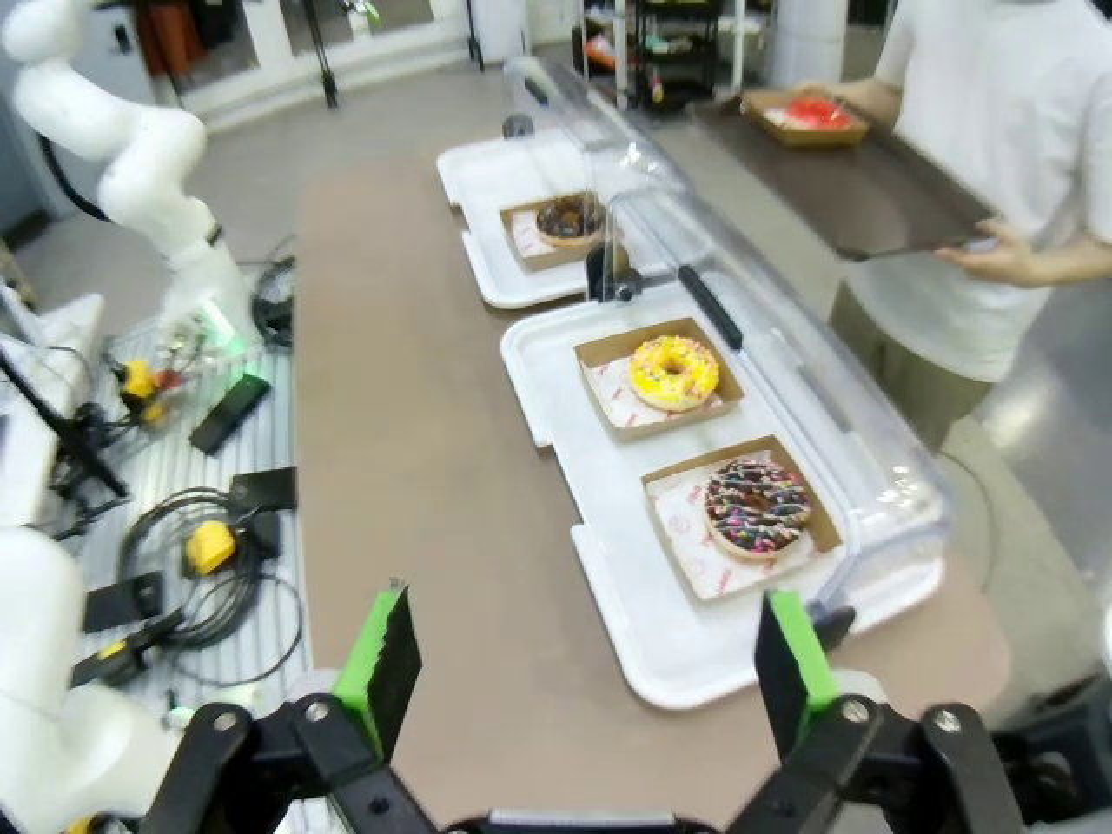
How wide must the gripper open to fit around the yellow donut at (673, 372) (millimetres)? My estimate is 90 millimetres.
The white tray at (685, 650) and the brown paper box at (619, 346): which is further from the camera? The brown paper box is the more distant one.
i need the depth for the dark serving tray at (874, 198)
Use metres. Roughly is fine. 0.63 metres.
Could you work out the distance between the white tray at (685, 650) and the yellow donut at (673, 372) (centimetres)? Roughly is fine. Roughly 30 centimetres.
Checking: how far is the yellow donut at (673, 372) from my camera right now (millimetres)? Roughly 655 millimetres.
